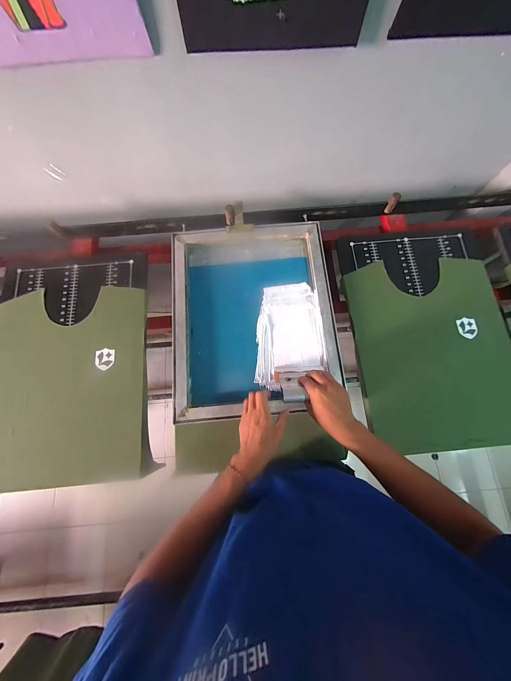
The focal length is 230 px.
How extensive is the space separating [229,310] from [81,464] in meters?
0.55

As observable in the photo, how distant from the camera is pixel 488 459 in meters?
1.21

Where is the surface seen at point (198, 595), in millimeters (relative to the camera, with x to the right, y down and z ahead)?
(-63, 280, 258)

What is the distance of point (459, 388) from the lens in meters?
0.60

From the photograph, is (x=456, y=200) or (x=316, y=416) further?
(x=456, y=200)

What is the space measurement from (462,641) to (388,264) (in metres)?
0.69

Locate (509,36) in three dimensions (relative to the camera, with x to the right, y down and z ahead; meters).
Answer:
(0.466, -0.556, 0.429)

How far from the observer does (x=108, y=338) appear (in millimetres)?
624

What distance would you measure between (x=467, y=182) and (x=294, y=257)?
0.59m

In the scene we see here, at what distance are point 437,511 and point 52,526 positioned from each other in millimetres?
1665

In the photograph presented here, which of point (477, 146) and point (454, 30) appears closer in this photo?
point (454, 30)

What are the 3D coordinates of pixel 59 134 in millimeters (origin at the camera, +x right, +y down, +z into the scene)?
(-458, -480, 547)

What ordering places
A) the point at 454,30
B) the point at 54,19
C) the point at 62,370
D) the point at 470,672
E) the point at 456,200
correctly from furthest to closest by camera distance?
the point at 456,200 → the point at 62,370 → the point at 454,30 → the point at 54,19 → the point at 470,672

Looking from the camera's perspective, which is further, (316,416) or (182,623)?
(316,416)

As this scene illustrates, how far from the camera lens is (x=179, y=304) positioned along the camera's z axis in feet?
2.02

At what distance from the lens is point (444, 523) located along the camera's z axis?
1.105 feet

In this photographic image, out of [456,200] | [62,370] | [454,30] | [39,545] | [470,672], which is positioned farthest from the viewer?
[39,545]

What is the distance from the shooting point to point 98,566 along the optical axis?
45.43 inches

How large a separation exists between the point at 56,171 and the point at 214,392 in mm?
703

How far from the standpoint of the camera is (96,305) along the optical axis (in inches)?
25.38

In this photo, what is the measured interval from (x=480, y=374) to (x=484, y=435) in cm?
14.3

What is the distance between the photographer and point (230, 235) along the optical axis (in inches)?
25.91

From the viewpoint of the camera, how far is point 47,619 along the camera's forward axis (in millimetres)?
1086
